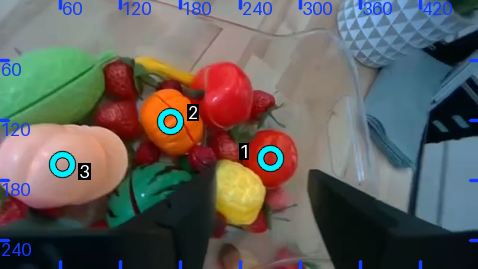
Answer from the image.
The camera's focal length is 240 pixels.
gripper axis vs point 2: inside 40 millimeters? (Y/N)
N.
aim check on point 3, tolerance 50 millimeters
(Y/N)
N.
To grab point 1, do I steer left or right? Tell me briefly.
Right, as far as I can tell.
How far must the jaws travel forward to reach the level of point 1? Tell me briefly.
That'd be 98 millimeters.
